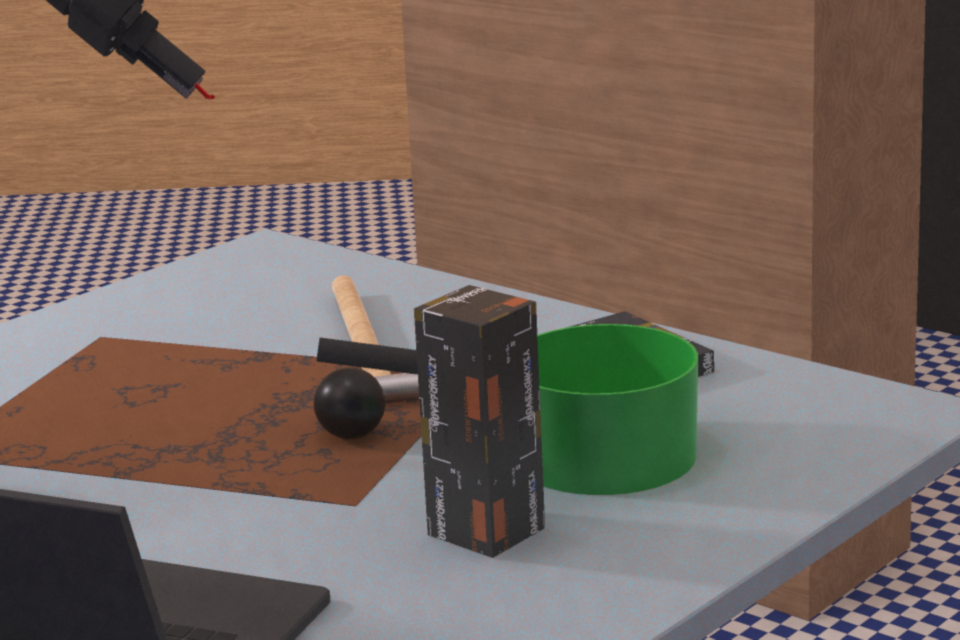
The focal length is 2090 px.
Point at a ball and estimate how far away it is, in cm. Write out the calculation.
Position in the image: (349, 402)
Opposite edges: (313, 403), (384, 403)
Size in the image = 384 - 313 = 71 px
Real size ≈ 6.5 cm
Depth = focal length · real size / size in the image = 2090 · 6.5 / 71 = 191.3 cm
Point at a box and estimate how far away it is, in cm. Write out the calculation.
Position in the image: (480, 419)
Opposite edges: (474, 286), (485, 555)
Size in the image = √((485 - 474)² + (555 - 286)²) = 269 px
Real size ≈ 21.9 cm
Depth = focal length · real size / size in the image = 2090 · 21.9 / 269 = 170.2 cm
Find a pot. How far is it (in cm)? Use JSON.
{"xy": [594, 424], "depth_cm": 177.7}
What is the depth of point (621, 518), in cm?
175.7
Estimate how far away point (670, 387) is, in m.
1.79
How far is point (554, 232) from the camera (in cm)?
327.7
